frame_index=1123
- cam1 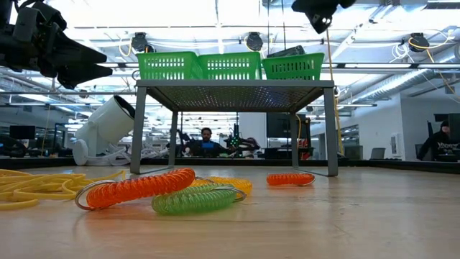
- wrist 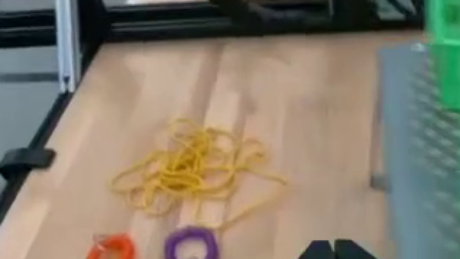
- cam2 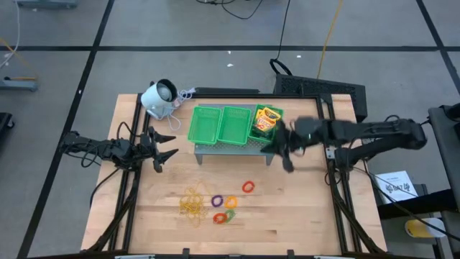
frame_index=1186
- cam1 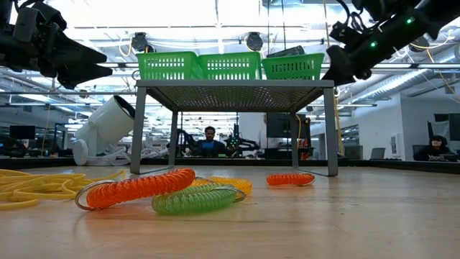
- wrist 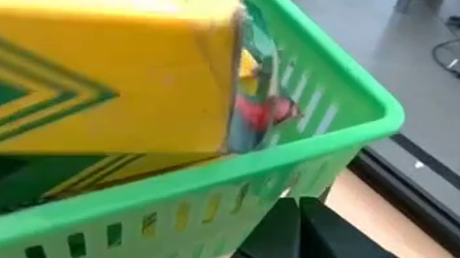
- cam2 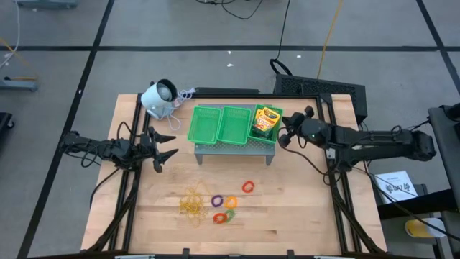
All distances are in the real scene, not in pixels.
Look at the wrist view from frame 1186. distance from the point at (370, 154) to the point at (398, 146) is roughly 142.0cm
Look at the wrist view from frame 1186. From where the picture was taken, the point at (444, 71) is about 214.5cm away.
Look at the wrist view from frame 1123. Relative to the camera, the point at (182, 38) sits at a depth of 68.4cm.
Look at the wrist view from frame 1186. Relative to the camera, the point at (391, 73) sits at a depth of 206.2cm.
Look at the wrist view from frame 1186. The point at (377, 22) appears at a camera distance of 244.8cm.
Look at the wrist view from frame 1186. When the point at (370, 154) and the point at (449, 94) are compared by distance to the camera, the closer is the point at (370, 154).
